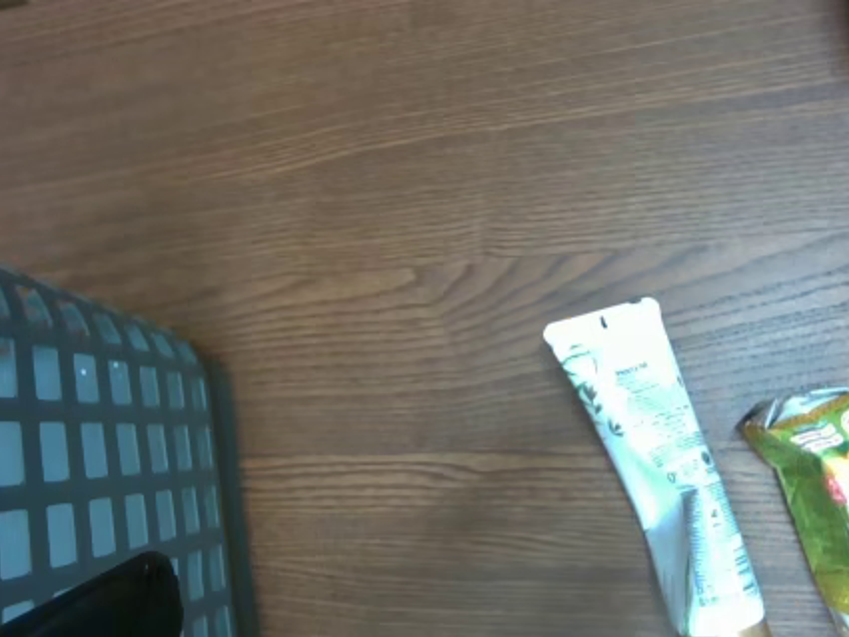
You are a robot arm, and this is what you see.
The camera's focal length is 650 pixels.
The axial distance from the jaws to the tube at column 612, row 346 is 268 mm.
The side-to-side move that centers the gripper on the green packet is 146 mm right.
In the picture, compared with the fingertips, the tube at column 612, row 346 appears higher.
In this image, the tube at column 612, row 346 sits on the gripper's right.
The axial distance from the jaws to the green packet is 209 mm.
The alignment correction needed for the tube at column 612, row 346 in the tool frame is 59 mm right and 84 mm down.
